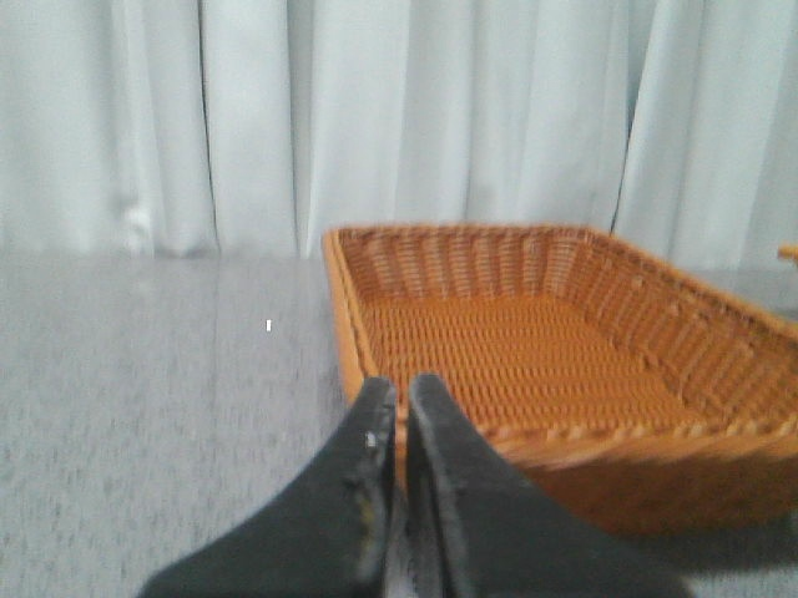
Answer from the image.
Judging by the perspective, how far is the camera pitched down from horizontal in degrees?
About 19°.
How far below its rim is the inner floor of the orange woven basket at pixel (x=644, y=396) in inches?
About 2.2in.
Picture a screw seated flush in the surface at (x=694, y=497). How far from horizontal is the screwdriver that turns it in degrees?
About 25°.
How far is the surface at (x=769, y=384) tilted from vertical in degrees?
About 26°.
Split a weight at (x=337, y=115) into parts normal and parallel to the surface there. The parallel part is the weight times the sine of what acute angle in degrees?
About 87°.
